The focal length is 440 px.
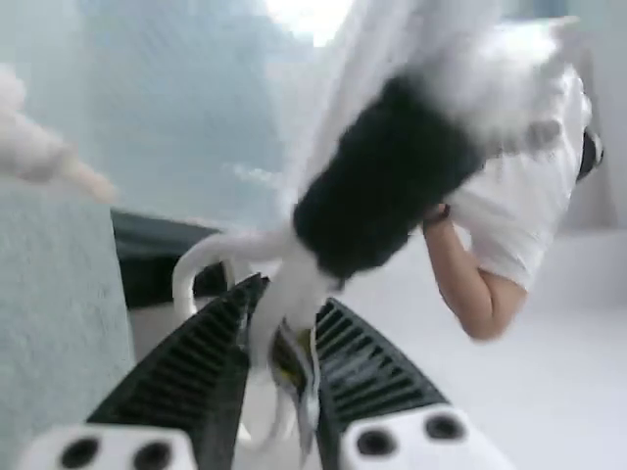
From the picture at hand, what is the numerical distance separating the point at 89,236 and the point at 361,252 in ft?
1.27

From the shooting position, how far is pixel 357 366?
9.6cm

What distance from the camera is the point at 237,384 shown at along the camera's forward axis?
0.10 metres

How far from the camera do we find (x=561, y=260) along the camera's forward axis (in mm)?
2093

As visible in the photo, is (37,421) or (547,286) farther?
(547,286)

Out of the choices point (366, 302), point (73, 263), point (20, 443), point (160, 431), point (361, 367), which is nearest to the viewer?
point (160, 431)

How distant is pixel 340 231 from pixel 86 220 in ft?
1.27

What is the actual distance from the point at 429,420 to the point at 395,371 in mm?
14

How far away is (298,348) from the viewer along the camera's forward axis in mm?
105

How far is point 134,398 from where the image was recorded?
81 mm

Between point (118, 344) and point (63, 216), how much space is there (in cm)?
14.1

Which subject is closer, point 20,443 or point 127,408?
point 127,408

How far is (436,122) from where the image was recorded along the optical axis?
82 millimetres

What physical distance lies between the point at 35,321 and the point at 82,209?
0.440ft

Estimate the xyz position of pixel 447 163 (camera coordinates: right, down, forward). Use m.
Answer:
(0.026, -0.013, 0.084)

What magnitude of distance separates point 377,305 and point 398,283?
0.450ft

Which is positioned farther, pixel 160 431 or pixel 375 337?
pixel 375 337

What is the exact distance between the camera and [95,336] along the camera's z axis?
39.6 centimetres

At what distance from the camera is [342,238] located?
9.7cm

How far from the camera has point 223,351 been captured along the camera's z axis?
0.314 ft

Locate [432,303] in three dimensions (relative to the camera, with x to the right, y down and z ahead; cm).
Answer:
(53.2, 31.5, 192.4)

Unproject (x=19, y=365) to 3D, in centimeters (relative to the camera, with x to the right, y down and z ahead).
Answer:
(-18.4, 8.6, 28.3)

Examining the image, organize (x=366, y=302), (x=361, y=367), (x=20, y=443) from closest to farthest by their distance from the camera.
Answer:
(x=361, y=367) < (x=20, y=443) < (x=366, y=302)
